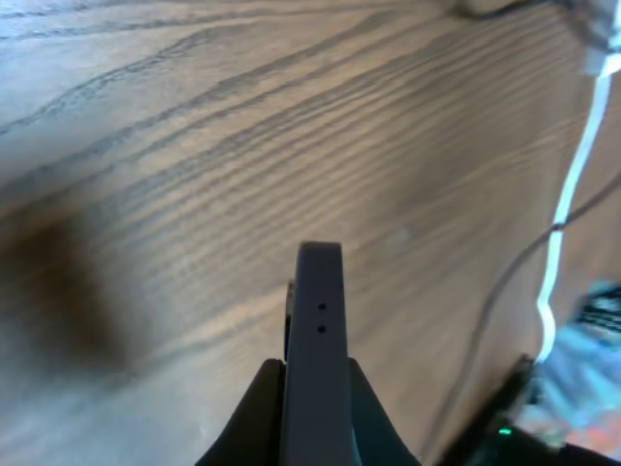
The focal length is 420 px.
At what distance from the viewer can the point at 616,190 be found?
0.730 metres

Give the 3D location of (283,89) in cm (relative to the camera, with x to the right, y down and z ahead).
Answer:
(-1.2, -6.2, 18.3)

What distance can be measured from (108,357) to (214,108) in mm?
106

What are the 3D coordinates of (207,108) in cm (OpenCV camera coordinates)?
(-4.0, -4.8, 16.0)

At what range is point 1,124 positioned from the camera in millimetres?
117

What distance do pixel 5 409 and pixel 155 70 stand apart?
12.8 cm

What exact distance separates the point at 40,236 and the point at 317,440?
0.116m

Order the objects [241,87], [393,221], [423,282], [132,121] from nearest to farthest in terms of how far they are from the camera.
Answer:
[132,121] < [241,87] < [393,221] < [423,282]

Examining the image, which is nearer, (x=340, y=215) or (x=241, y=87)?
(x=241, y=87)

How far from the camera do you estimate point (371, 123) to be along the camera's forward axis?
0.230m

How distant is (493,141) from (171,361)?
11.56 inches

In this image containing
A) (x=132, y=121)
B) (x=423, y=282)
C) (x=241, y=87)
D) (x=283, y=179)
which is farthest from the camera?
(x=423, y=282)

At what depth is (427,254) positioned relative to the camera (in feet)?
1.054

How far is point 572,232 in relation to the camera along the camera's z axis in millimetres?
609

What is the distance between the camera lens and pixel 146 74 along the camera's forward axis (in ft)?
0.462

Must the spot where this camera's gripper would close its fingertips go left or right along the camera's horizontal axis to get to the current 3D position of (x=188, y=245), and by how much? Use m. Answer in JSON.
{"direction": "left", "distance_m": 0.047}

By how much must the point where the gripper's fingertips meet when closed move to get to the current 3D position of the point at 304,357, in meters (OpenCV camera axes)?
(0.003, -0.010, -0.015)

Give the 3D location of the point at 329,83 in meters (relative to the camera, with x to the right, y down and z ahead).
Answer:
(0.009, -0.071, 0.200)

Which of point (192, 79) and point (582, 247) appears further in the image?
point (582, 247)

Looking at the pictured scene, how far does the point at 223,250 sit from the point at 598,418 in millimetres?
1241

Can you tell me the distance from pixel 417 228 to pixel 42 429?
0.241m

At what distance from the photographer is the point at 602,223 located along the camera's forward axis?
0.732 meters

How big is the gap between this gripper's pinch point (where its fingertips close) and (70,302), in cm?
9.6

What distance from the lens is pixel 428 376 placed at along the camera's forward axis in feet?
1.302

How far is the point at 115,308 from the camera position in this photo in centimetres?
15.8

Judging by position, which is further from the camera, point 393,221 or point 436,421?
point 436,421

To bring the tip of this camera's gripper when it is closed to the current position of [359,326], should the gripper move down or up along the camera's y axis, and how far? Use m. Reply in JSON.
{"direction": "down", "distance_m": 0.029}
